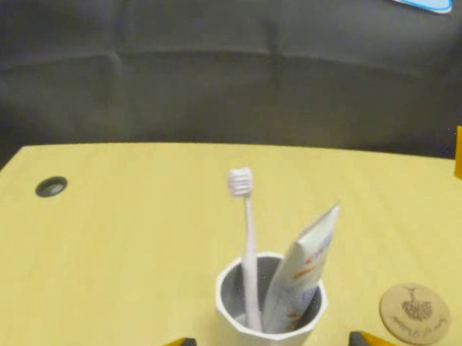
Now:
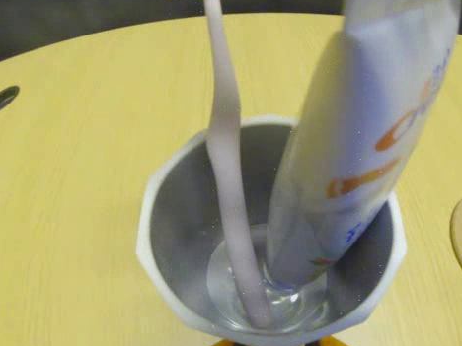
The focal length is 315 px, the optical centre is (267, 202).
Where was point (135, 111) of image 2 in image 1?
[170, 220]
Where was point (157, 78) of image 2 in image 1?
[184, 196]
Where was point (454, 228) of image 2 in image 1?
[382, 305]
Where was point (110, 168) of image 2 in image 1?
[155, 257]
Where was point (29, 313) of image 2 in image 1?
[89, 345]
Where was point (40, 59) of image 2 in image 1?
[81, 156]
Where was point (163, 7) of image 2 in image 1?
[182, 128]
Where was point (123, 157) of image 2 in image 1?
[164, 251]
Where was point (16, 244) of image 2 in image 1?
[79, 298]
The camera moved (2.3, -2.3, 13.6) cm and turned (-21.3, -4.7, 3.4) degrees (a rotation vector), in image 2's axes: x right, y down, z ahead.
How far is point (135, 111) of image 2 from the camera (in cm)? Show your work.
Same point in image 1: (170, 220)
Lens distortion: too large to triangulate
Estimated depth ~ 26.5 cm
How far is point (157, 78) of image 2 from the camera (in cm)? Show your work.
Same point in image 1: (184, 196)
Lens distortion: too large to triangulate
Estimated depth ~ 29.4 cm
